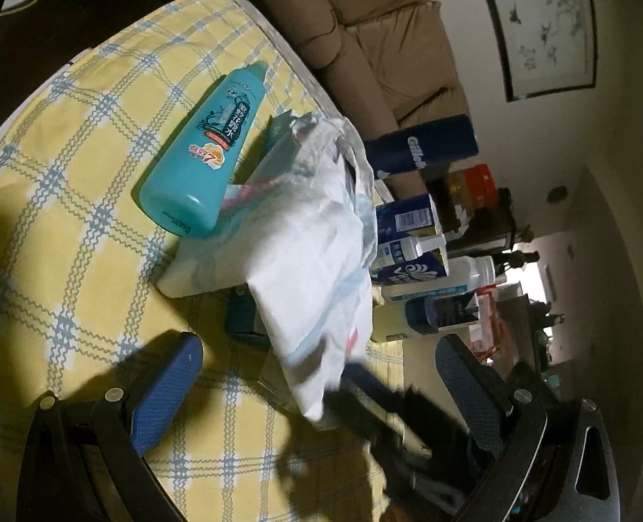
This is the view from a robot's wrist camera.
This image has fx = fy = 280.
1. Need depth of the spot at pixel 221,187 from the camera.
It's about 12.1 centimetres away.
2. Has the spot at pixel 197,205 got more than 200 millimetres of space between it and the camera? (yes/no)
No
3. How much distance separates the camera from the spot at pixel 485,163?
210.3 centimetres, roughly.
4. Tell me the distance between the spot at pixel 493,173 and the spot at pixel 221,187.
Around 279.3 centimetres, point to point.
